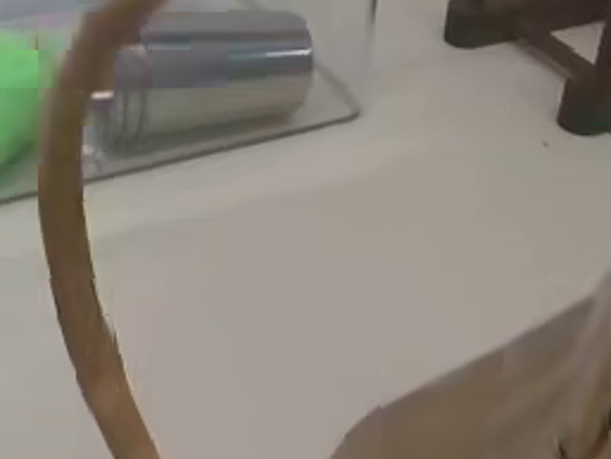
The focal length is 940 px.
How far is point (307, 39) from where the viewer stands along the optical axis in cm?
43.3

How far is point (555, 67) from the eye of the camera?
0.50 m

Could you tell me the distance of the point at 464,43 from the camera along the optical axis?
1.691 feet

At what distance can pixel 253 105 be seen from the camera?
1.400ft

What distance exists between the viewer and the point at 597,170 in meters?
0.43

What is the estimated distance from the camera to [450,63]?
50.3cm

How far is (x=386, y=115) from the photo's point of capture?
46.0 cm

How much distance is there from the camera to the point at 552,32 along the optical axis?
0.53m

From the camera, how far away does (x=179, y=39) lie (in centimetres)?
40.7
